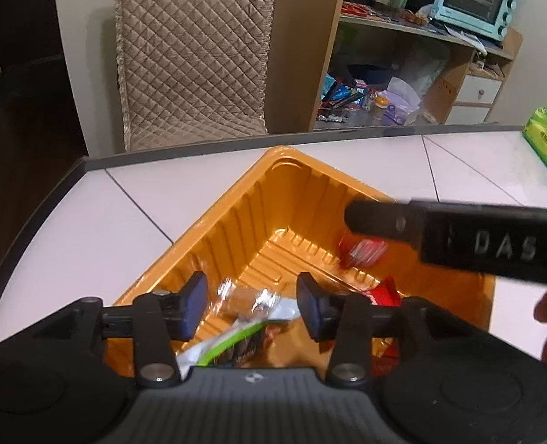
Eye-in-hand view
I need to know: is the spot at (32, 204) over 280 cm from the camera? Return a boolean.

False

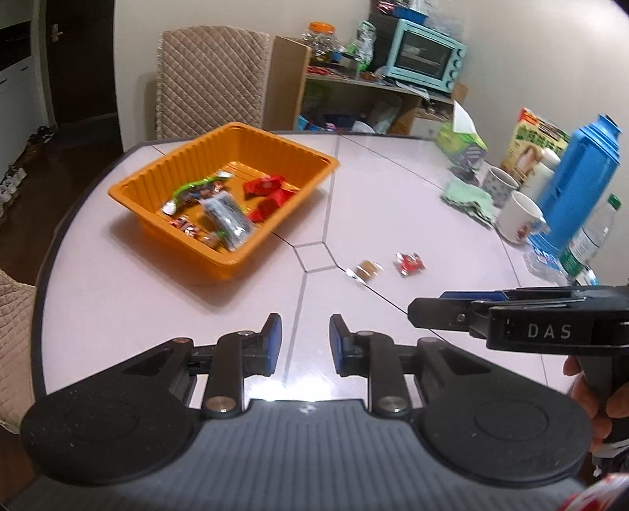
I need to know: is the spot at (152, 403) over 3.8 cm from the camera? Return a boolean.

True

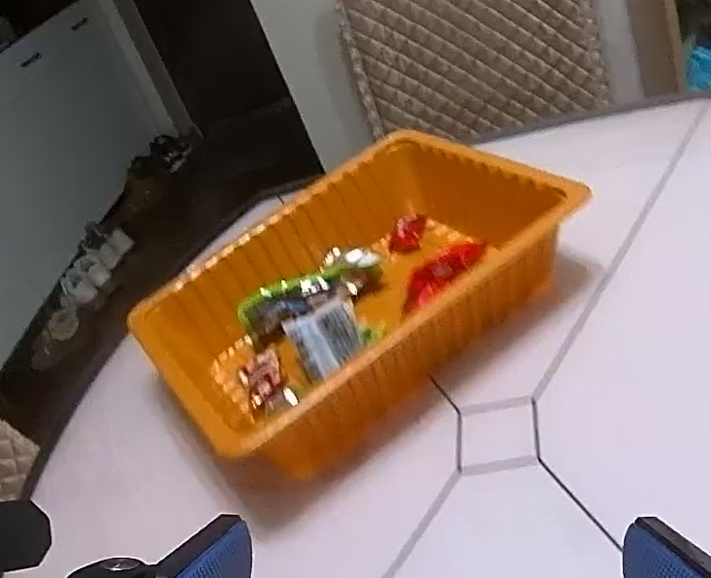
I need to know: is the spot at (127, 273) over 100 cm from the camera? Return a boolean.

True

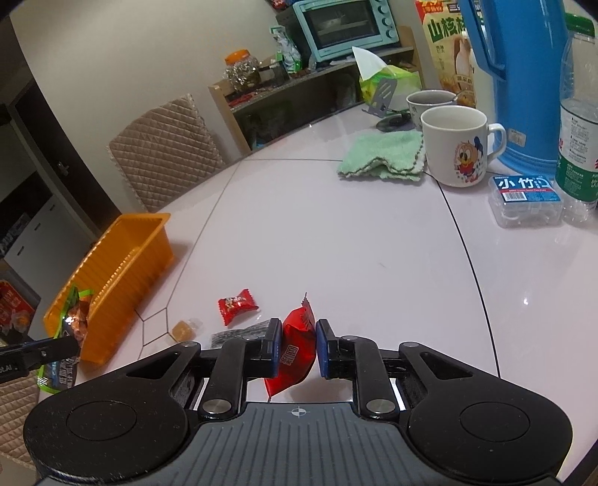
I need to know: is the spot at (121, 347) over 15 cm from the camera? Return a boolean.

True

